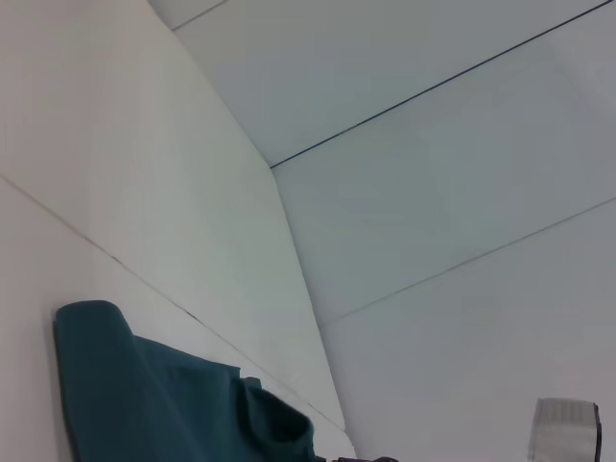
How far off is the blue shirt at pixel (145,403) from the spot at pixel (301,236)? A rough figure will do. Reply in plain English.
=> Looks like 80 cm.
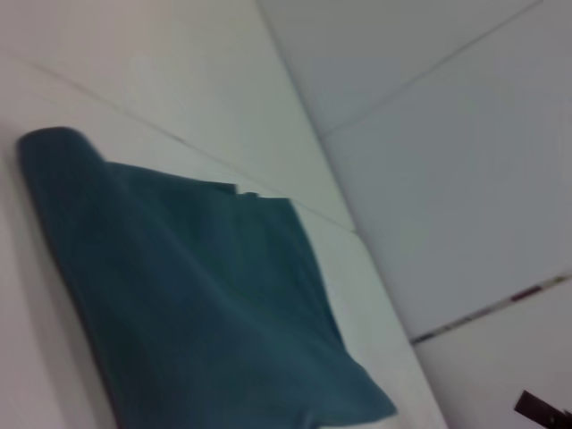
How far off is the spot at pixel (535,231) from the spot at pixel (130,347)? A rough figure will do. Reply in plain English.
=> Looks like 66 cm.
